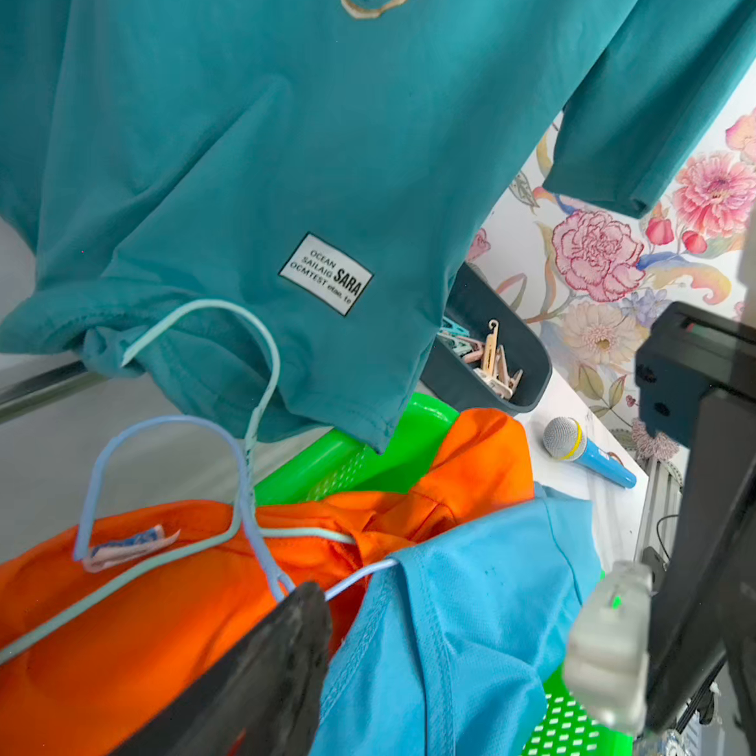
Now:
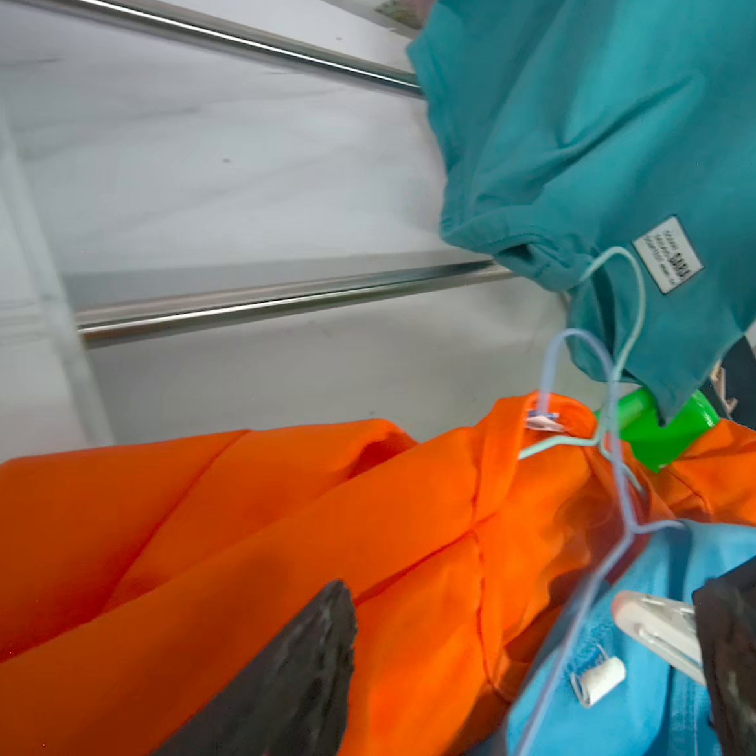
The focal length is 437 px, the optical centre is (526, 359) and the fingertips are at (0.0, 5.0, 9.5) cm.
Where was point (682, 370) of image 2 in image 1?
[379, 390]
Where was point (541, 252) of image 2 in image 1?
[95, 337]
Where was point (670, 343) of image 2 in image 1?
[359, 367]
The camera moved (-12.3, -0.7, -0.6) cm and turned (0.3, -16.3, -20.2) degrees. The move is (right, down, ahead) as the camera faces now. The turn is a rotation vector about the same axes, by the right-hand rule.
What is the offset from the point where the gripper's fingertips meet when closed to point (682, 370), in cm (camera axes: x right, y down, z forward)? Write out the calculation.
Same point in image 1: (379, 390)
Lens distortion: small
Corrected for the turn = (379, 390) rotated by (-0.3, 16.3, 20.2) degrees = (504, 362)
Shift in x = 504 − 682 = -178 px
Pixels from centre = 504 − 526 = -22 px
Depth = (focal length × move right − pixels from centre × move ahead) ÷ shift = (437 × (-12.3) − (-22) × (-0.6)) ÷ (-178) = (-5375.1 − 13.2) ÷ (-178) = -5388.3 ÷ (-178) = 30.3 cm
Right of the camera = (x − centre x) × depth ÷ focal length = (682 − 526) × 30.3 ÷ 437 = 10.8 cm
Down from the camera = (y − centre y) × depth ÷ focal length = (370 − 359) × 30.3 ÷ 437 = 0.8 cm
Offset = (right, down, depth) − fingertips = (10.8, 0.8, 30.3) − (0.0, 5.0, 9.5) = (10.8, -4.2, 20.8) cm
If I closed now, would that point be between the fingertips? no
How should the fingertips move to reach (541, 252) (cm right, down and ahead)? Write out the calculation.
Same point in image 1: (95, 337)
Lens distortion: small
Corrected for the turn = (95, 337) rotated by (-0.3, 16.3, 20.2) degrees = (314, 242)
Shift in x = 314 − 541 = -227 px
Pixels from centre = 314 − 526 = -212 px
Depth = (focal length × move right − pixels from centre × move ahead) ÷ shift = (437 × (-12.3) − (-212) × (-0.6)) ÷ (-227) = (-5375.1 − 127.2) ÷ (-227) = -5502.3 ÷ (-227) = 24.2 cm
Right of the camera ≈ 0.8 cm
Down from the camera ≈ -5.6 cm
Offset = (right, down, depth) − fingertips = (0.8, -5.6, 24.2) − (0.0, 5.0, 9.5) = (0.8, -10.6, 14.7) cm
If I closed now, would that point be between the fingertips? no
